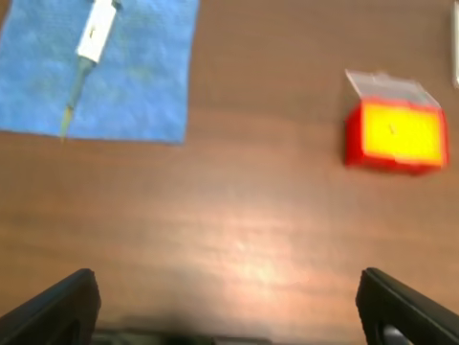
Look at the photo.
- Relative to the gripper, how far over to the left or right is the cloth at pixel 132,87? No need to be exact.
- Left 160mm
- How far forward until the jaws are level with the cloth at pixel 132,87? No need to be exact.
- 398mm
